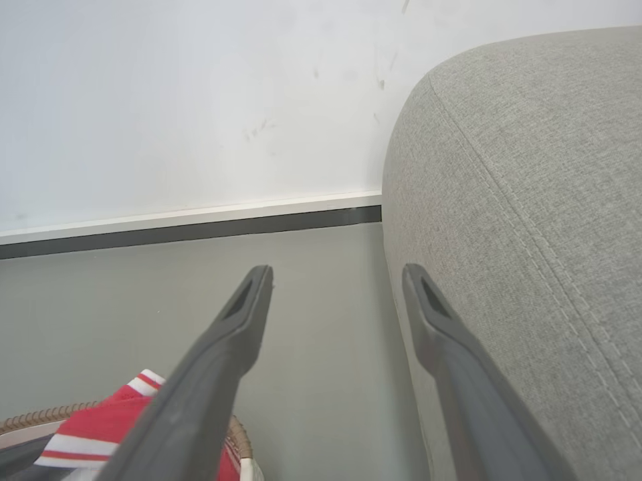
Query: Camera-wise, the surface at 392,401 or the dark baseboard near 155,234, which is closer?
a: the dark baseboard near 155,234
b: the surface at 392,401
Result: b
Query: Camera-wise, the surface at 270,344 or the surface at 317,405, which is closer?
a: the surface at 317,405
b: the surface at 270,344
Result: a
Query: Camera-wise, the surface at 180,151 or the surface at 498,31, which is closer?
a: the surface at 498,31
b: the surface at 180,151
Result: a
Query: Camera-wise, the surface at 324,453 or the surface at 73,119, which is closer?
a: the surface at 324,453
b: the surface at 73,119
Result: a
